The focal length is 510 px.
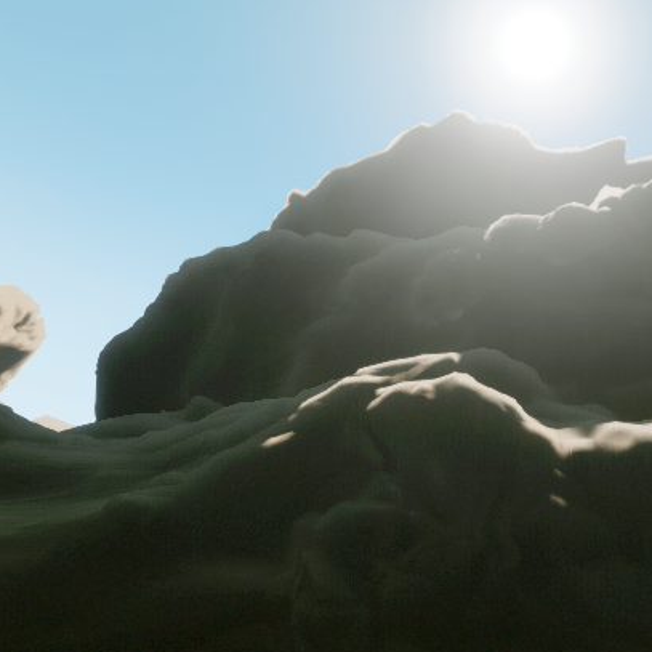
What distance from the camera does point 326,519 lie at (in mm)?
9064

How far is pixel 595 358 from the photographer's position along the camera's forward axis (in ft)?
47.4

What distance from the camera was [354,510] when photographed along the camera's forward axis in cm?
883

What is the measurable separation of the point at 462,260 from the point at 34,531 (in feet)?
50.2

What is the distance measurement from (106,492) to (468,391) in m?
8.42

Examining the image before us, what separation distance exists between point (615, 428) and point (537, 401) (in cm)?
379

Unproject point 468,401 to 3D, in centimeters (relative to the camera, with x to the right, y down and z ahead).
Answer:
(252, 126, 904)

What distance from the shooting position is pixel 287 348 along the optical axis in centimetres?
2878

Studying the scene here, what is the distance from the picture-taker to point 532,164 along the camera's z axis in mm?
47257

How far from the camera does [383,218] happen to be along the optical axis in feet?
155

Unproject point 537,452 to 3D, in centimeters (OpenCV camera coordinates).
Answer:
(335, 194, 816)

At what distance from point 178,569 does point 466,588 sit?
4714mm

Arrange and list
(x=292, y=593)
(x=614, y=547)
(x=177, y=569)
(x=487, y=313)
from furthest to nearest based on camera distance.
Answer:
(x=487, y=313) > (x=177, y=569) > (x=292, y=593) > (x=614, y=547)

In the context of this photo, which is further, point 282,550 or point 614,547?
point 282,550

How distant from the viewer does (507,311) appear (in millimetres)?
16170

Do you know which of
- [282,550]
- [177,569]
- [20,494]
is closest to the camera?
[177,569]

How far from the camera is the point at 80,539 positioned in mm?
9433

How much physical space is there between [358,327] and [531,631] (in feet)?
57.2

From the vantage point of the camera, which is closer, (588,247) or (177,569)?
(177,569)

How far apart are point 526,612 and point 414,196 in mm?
44121

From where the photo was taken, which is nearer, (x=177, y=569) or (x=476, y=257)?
(x=177, y=569)

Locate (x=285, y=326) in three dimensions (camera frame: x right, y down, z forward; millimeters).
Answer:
(-2108, -172, 28603)

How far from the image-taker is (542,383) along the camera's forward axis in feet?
41.9
